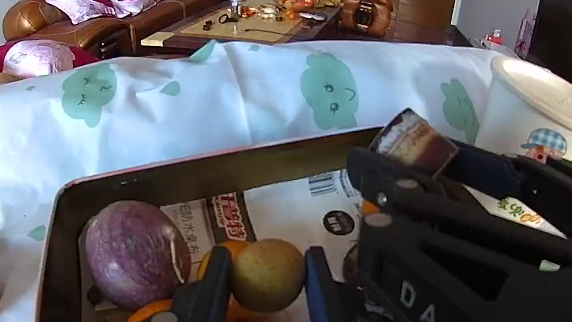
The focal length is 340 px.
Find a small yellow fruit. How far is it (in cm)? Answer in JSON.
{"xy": [268, 268], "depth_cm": 10.4}
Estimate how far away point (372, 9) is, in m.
2.784
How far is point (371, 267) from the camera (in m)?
0.074
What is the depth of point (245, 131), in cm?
22.6
